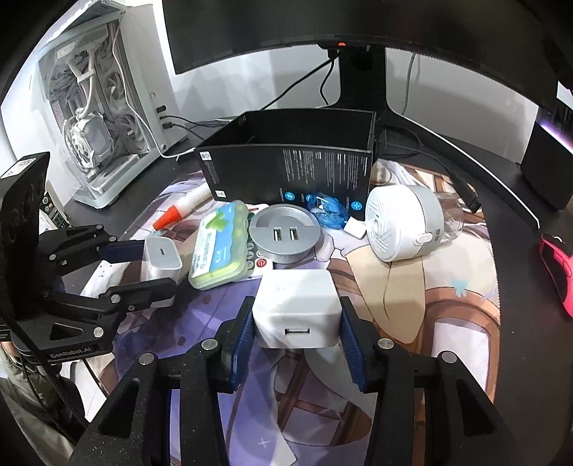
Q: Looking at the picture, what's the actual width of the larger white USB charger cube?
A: Approx. 0.04 metres
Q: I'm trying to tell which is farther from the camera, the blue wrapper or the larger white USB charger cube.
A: The blue wrapper
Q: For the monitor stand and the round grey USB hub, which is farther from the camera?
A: The monitor stand
